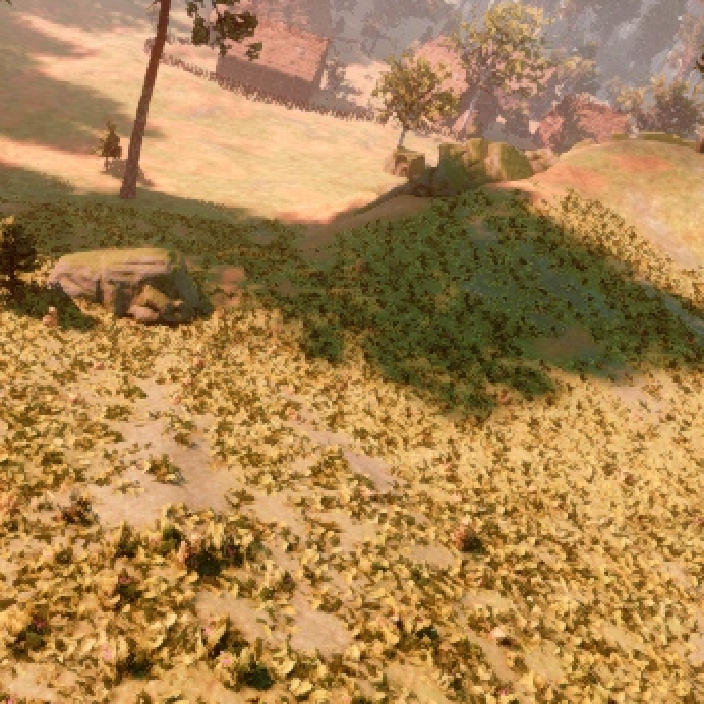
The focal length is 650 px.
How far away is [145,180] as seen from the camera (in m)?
43.6

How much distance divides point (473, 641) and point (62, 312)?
18167mm

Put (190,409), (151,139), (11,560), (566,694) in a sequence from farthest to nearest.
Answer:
(151,139) > (190,409) > (566,694) > (11,560)

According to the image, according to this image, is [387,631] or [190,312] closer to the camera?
[387,631]

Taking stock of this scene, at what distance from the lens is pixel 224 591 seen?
11.7m

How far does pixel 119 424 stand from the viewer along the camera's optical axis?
1726 centimetres

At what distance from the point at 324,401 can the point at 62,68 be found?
5597 centimetres

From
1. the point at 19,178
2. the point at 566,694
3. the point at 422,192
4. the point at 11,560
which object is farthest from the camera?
the point at 19,178

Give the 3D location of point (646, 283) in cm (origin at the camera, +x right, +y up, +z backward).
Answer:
(1309, 337, -3165)

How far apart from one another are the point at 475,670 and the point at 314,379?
12.9 m

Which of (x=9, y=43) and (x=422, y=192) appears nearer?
(x=422, y=192)

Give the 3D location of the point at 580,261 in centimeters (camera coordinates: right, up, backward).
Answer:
(1024, 438, -3132)

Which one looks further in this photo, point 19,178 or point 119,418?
point 19,178

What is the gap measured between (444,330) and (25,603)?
66.3 feet

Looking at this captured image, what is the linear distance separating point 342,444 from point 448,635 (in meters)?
7.94

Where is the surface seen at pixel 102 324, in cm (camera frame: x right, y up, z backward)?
(-972, 110, -2420)

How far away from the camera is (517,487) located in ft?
66.6

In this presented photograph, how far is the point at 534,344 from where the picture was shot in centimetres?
2736

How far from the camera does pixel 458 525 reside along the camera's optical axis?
17739 mm

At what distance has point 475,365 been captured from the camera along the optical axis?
1034 inches

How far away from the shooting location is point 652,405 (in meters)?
24.5

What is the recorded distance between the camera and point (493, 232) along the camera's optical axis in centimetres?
3219

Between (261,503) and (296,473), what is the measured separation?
1908mm
